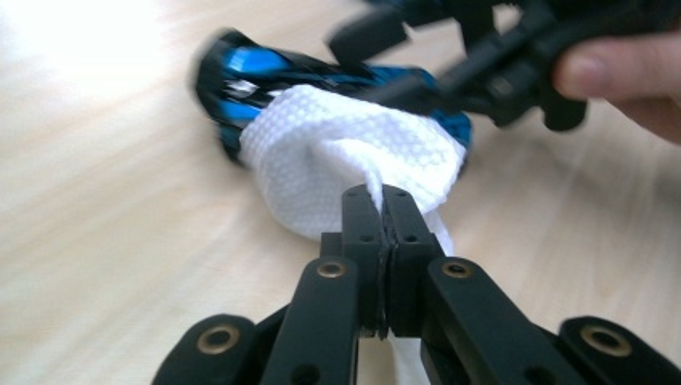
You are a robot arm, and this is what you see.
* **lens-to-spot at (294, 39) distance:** 24 cm.
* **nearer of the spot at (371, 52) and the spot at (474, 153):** The spot at (371, 52).
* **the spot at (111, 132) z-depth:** 17 cm.
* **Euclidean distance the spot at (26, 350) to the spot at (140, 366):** 4 cm.
